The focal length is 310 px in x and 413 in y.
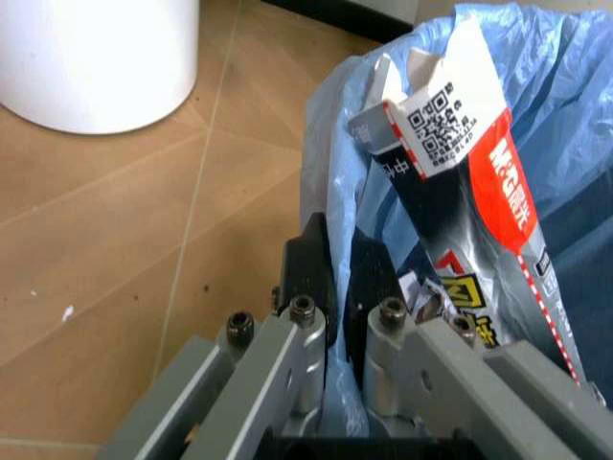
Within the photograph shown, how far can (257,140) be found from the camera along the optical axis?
1.925 ft

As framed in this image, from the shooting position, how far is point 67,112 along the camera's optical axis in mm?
455

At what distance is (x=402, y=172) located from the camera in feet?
0.333

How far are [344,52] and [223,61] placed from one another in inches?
13.19

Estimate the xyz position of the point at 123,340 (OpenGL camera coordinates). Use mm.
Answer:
(-220, -97, -369)

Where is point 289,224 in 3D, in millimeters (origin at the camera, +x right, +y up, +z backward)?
(-27, 10, -515)

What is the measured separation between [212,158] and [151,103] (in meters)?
0.117

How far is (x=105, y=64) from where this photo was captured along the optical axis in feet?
1.412

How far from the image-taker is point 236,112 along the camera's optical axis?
60.8cm

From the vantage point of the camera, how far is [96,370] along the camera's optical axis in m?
0.347

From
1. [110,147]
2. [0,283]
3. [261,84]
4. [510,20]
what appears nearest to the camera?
[510,20]

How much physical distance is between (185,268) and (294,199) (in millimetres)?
205

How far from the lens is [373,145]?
102 millimetres

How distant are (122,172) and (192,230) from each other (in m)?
0.135

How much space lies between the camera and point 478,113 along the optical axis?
8.5cm

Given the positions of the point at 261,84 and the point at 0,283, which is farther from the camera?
the point at 261,84

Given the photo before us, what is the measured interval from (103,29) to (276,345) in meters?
0.474

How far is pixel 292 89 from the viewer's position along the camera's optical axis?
690 millimetres

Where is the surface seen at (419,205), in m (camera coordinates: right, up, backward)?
(0.039, 0.007, -0.106)

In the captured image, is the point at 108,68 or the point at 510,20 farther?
the point at 108,68

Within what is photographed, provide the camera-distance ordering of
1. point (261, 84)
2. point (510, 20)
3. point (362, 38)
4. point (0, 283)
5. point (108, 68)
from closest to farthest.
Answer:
1. point (510, 20)
2. point (0, 283)
3. point (108, 68)
4. point (261, 84)
5. point (362, 38)

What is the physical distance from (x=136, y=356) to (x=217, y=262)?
0.137 metres

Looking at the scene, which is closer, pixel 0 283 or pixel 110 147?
pixel 0 283
